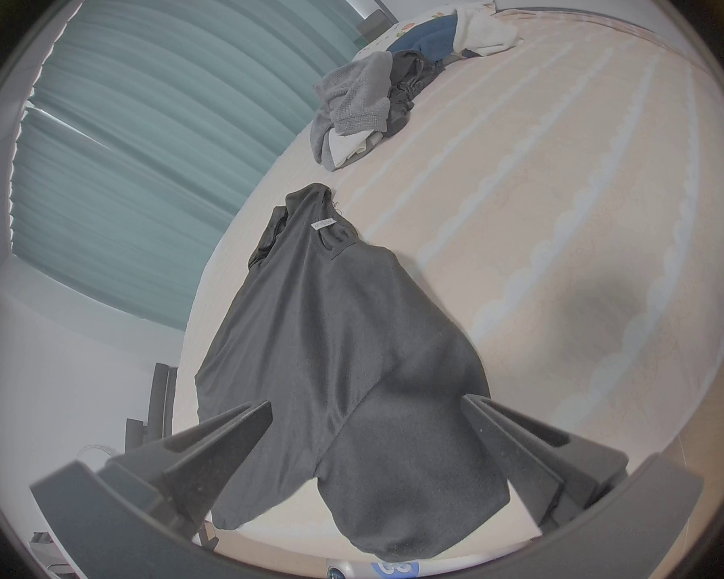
The Euclidean distance from the surface at (301, 153) to the surface at (518, 291) measures 76.5 centimeters.
The Euclidean distance from the surface at (545, 386) to the surface at (341, 201) measures 31.3 centimeters.
The Euclidean distance from the surface at (326, 314) to the surface at (282, 335) measures 8.9 centimeters.
Of the surface at (518, 291) and the surface at (326, 314), the more distant from the viewpoint is the surface at (326, 314).
For the surface at (181, 296) versus the surface at (301, 153), closer to the camera is the surface at (301, 153).
Of the surface at (545, 386) and the surface at (341, 201), the camera is closer to the surface at (545, 386).
